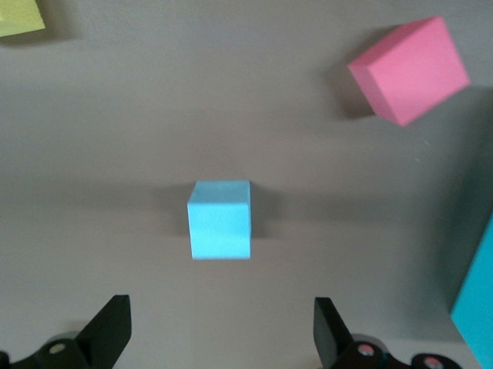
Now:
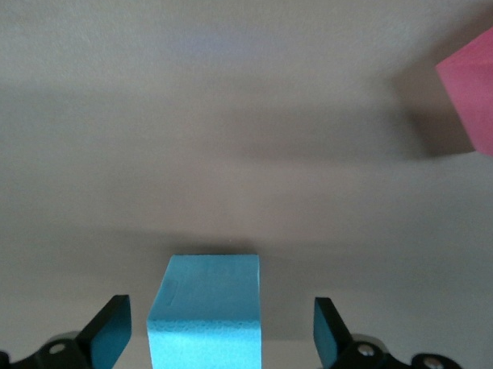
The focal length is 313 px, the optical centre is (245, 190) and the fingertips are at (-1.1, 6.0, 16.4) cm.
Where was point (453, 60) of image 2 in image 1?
[357, 62]
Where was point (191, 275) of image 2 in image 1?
[209, 189]
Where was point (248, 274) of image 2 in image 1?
[242, 187]
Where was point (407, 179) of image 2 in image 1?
[338, 133]
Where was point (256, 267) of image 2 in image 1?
[248, 185]
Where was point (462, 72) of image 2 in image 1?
[364, 70]
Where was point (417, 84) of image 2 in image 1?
[338, 76]
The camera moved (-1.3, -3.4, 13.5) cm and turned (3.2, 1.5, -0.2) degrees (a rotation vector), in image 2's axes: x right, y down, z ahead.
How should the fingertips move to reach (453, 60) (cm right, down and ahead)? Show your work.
Same point in image 1: (357, 62)
Lens distortion: small
With the camera's turn undone = (357, 62) rotated by (-3.2, -1.5, 0.2) degrees = (346, 83)
Parallax in x = 346 - 453 = -107 px
Pixels from centre = 346 - 245 = 101 px
Depth = (focal length * move right - pixels from centre * move ahead) / parallax = (313 * (-1.3) - 101 * 13.5) / (-107) = (-406.9 - 1363.5) / (-107) = -1770.4 / (-107) = 16.5 cm
Right of the camera = (x - centre x) * depth / focal length = (453 - 245) * 16.5 / 313 = 11.0 cm
Down from the camera = (y - centre y) * depth / focal length = (60 - 190) * 16.5 / 313 = -6.9 cm
From the fingertips = (right, down, depth) - fingertips = (11.0, -6.9, 16.5) - (-1.1, 6.0, 16.4) = (12.1, -12.9, 0.1) cm
Between the fingers? no
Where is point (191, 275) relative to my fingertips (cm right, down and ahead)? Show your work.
Same point in image 1: (209, 189)
Lens distortion: small
With the camera's turn undone = (209, 189) rotated by (-3.2, -1.5, 0.2) degrees = (201, 206)
Parallax in y = 206 - 275 = -69 px
Pixels from centre = 206 - 190 = 16 px
Depth = (focal length * move down - pixels from centre * move ahead) / parallax = (313 * (-3.4) - 16 * 13.5) / (-69) = (-1064.2 - 216) / (-69) = -1280.2 / (-69) = 18.6 cm
Right of the camera = (x - centre x) * depth / focal length = (191 - 245) * 18.6 / 313 = -3.2 cm
Down from the camera = (y - centre y) * depth / focal length = (275 - 190) * 18.6 / 313 = 5.1 cm
From the fingertips = (right, down, depth) - fingertips = (-3.2, 5.1, 18.6) - (-1.1, 6.0, 16.4) = (-2.1, -0.9, 2.2) cm
Between the fingers? no
